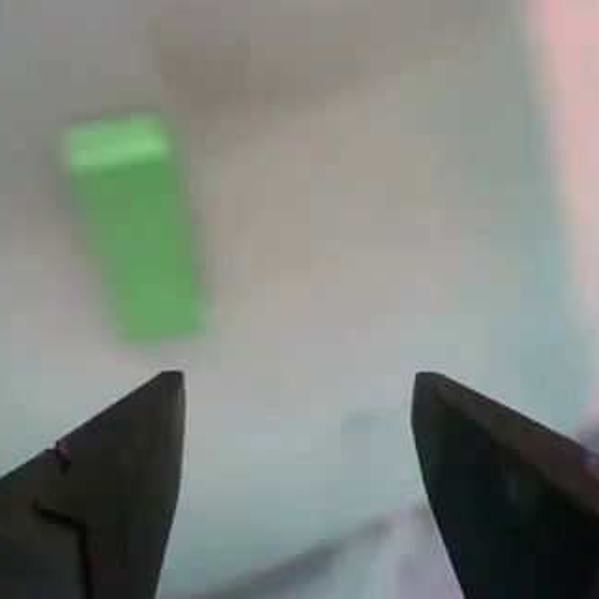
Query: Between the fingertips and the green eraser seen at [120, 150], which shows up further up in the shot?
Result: The green eraser seen at [120, 150].
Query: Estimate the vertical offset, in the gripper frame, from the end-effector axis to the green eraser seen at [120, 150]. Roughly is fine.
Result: 4 centimeters up.
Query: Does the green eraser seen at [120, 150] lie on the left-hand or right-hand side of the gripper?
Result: Left.
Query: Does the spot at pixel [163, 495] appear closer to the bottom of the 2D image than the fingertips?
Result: Yes.
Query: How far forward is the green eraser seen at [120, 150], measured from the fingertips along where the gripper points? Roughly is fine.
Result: 3 centimeters.
